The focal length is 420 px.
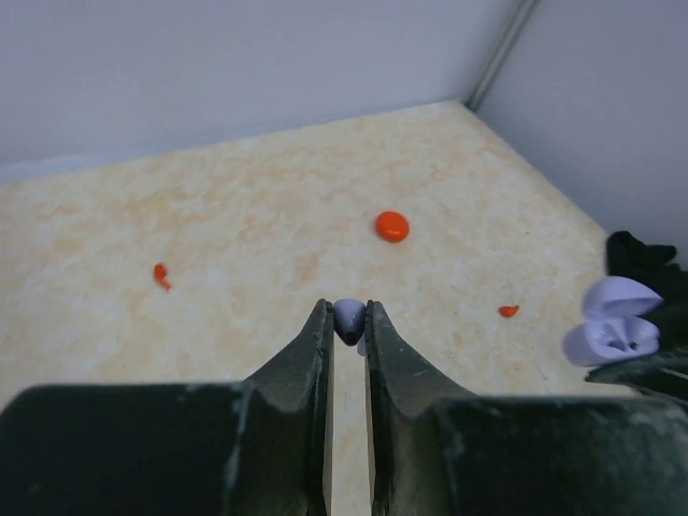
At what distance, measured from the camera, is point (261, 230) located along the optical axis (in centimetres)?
54.3

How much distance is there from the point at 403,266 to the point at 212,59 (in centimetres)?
36.8

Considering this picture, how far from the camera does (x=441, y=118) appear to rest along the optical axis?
2.757 ft

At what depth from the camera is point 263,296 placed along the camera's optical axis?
0.485 metres

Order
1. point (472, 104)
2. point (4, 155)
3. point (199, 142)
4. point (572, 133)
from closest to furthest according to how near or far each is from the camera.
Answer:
point (4, 155)
point (199, 142)
point (572, 133)
point (472, 104)

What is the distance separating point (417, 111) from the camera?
83.5 centimetres

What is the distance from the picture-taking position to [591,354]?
213 millimetres

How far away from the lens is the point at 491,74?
87.7 cm

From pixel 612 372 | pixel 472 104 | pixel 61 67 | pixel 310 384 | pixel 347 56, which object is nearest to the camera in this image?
pixel 310 384

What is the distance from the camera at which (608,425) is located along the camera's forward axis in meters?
0.033

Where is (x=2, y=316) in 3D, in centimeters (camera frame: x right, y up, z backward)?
(-33.0, -5.5, -39.6)

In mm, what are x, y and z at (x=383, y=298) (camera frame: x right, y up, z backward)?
(42, -50, -527)

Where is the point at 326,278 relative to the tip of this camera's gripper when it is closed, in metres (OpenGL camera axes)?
(-0.030, -0.006, -0.373)

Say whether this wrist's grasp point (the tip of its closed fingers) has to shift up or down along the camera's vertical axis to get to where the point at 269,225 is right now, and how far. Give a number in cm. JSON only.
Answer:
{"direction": "up", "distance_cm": 6.3}

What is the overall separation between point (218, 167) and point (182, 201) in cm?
8.4

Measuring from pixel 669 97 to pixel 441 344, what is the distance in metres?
0.559

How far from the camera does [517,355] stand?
1.731ft

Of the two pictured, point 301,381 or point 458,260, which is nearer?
point 301,381

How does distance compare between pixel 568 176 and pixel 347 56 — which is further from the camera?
pixel 568 176

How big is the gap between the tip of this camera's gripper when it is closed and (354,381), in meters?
0.320

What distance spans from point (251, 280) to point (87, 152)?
28.2cm

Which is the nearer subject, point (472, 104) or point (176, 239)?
point (176, 239)

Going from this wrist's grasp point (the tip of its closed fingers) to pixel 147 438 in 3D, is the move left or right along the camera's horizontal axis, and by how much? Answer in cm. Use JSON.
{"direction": "left", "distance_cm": 1.7}

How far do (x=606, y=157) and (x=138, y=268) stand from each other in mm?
789

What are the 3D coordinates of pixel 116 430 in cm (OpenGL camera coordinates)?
(-1.8, -1.3, -3.3)

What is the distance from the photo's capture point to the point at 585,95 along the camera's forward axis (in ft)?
2.485

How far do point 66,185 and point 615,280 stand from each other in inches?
22.53
